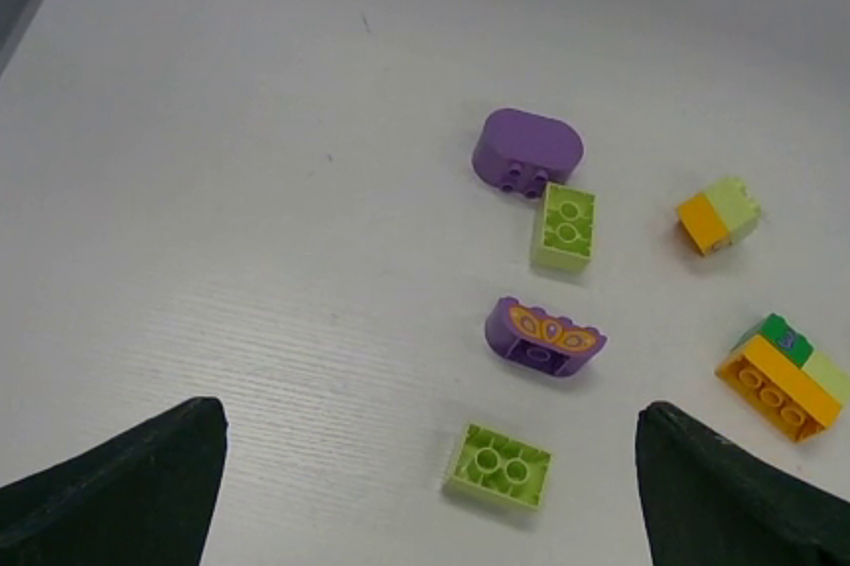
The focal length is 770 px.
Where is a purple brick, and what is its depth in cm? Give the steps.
Location: (525, 148)
Opposite edges: (479, 141), (574, 167)
Size in pixels = √((574 - 479)² + (167 - 141)²) = 98 px
True size ≈ 5.9 cm
Distance = focal length × true size / size in pixels = 770 × 5.9 / 98 = 46.4 cm
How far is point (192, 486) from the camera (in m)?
0.131
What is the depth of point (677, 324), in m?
0.470
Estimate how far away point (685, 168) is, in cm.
52.4
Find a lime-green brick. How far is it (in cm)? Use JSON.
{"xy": [565, 221], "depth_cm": 45.9}
